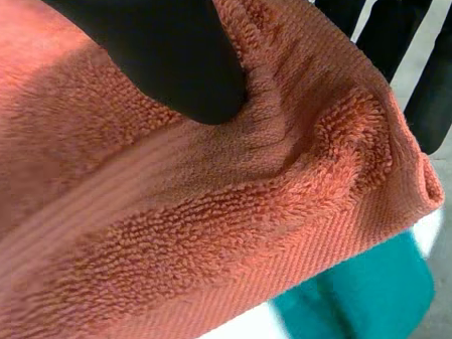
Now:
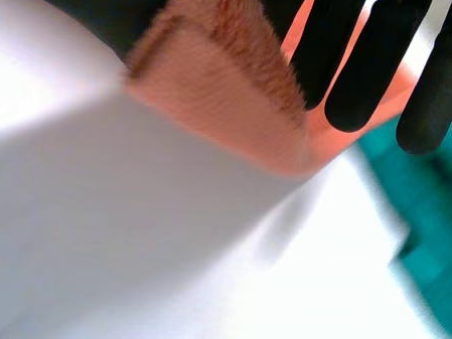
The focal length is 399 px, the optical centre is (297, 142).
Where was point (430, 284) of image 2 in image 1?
[287, 315]
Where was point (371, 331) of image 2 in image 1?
out of view
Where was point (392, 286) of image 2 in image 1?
[264, 314]
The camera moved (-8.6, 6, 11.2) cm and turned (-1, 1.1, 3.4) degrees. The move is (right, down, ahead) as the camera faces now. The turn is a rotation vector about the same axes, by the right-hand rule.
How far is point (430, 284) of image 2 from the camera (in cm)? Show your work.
Same point in image 1: (287, 315)
Lens distortion: small
Without the rotation = (287, 315) rotated by (1, -1.1, -3.4) degrees = (289, 307)
Shift in x = 289 - 430 = -141 px
Pixels from centre = 289 - 297 = -8 px
Depth = (focal length * move right - pixels from centre * move ahead) / shift = (399 * (-8.6) - (-8) * 11.2) / (-141) = (-3431.4 - (-89.6)) / (-141) = -3341.8 / (-141) = 23.7 cm
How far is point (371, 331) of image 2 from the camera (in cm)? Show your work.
Same point in image 1: out of view, so can't triangulate
Estimated depth ≈ 21.3 cm
